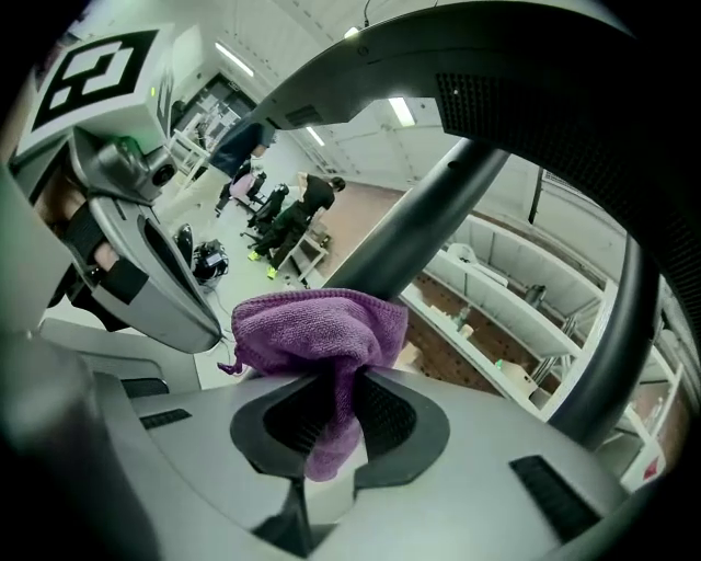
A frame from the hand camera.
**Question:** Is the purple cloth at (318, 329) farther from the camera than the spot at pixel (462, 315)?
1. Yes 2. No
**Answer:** 2. No

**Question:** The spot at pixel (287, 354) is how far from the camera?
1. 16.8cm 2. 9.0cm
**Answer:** 2. 9.0cm

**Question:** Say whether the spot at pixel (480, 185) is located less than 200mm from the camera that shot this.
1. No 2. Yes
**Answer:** 2. Yes

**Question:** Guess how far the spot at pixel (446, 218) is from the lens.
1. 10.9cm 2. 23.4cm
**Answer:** 1. 10.9cm

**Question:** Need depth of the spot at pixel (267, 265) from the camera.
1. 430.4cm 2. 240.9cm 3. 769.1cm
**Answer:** 2. 240.9cm

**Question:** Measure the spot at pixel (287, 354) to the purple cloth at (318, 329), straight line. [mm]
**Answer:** 24mm.

